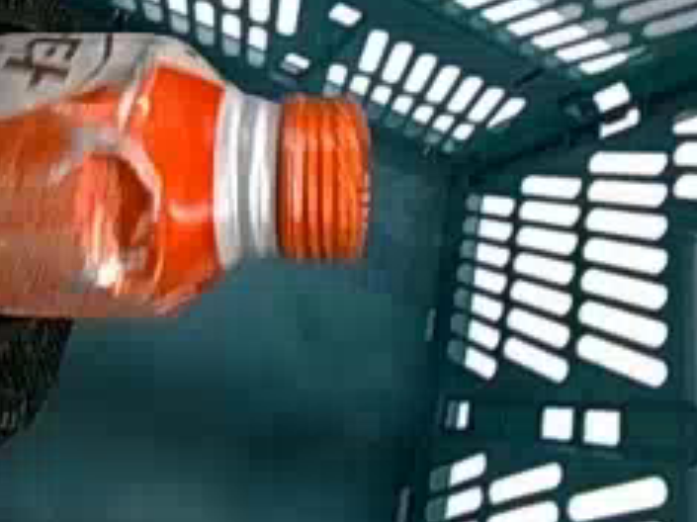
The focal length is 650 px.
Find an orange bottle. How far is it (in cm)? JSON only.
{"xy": [22, 173], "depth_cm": 13.1}
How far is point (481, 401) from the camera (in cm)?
30.0
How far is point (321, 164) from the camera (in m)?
0.139
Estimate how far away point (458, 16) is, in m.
0.259
